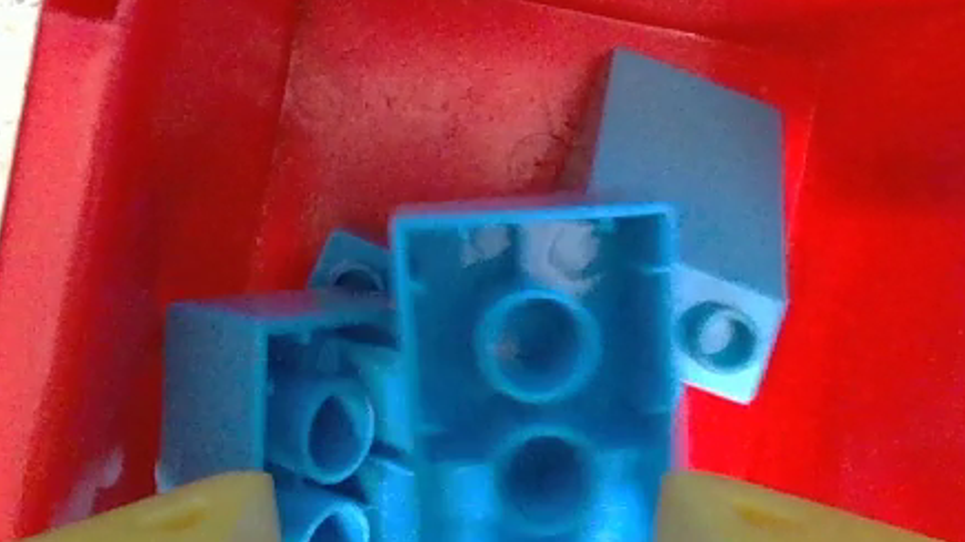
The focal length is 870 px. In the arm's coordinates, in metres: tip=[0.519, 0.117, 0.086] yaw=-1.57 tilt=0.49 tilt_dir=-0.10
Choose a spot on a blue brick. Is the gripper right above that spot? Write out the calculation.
Blue brick: pixel (541, 472)
Where the gripper would land: (462, 496)
Offset right in the picture ≈ 0.009 m
Offset up in the picture ≈ 0.001 m
Picture right, in the arm's axes = (cos(yaw), sin(yaw)) = (cos(-1.57), sin(-1.57)) = (0.001, -1.000)
Picture up, in the arm's axes = (-sin(yaw), cos(yaw)) = (1.000, 0.001)
Move = offset right × picture right + offset up × picture up = 0.009 × (0.001, -1.000) + 0.001 × (1.000, 0.001) = (0.001, -0.009) m
New position = tip + move = (0.519, 0.117) + (0.001, -0.009) = (0.520, 0.108) m
Distance to move = √(0.001² + (-0.009)²) = 0.009 m
Lined up (within 0.02 m)? 0.009 < 0.02, so yes
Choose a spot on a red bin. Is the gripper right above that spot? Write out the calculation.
Red bin: pixel (937, 206)
Where the gripper would land: (462, 496)
Offset right in the picture ≈ 0.066 m
Offset up in the picture ≈ 0.032 m
Picture right, in the arm's axes = (cos(yaw), sin(yaw)) = (cos(-1.57), sin(-1.57)) = (0.001, -1.000)
Picture up, in the arm's axes = (-sin(yaw), cos(yaw)) = (1.000, 0.001)
Move = offset right × picture right + offset up × picture up = 0.066 × (0.001, -1.000) + 0.032 × (1.000, 0.001) = (0.032, -0.066) m
New position = tip + move = (0.519, 0.117) + (0.032, -0.066) = (0.551, 0.051) m
Distance to move = √(0.032² + (-0.066)²) = 0.073 m
Lined up (within 0.02 m)? 0.073 ≥ 0.02, so no
